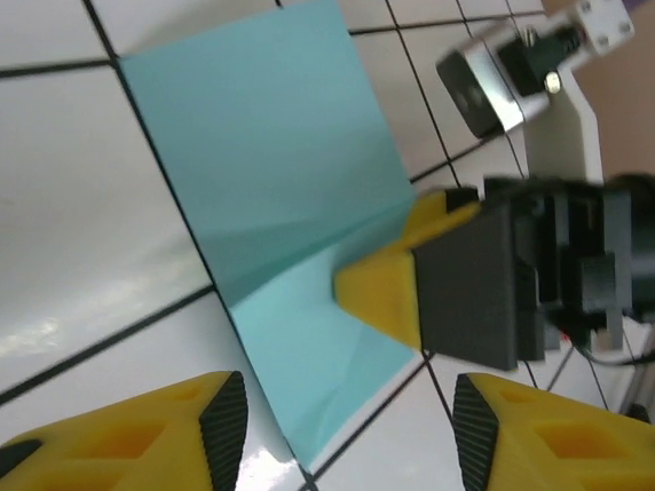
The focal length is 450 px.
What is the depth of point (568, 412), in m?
0.071
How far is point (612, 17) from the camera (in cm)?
16.7
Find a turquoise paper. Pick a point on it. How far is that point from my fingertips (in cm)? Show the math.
Where the fingertips would meet: pixel (350, 393), depth ~ 9.4 cm
Turquoise paper: pixel (260, 110), depth ~ 22.0 cm
Ahead = object depth - fingertip depth = 22.0 - 9.4 = 12.6 cm
Right of the fingertips ~ -4.2 cm
Down from the fingertips ~ -9.1 cm
Total distance = sqrt(ahead**2 + right**2 + down**2) = sqrt(12.6**2 + (-4.2)**2 + (-9.1)**2) = 16.1 cm
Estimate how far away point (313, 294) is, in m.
0.211
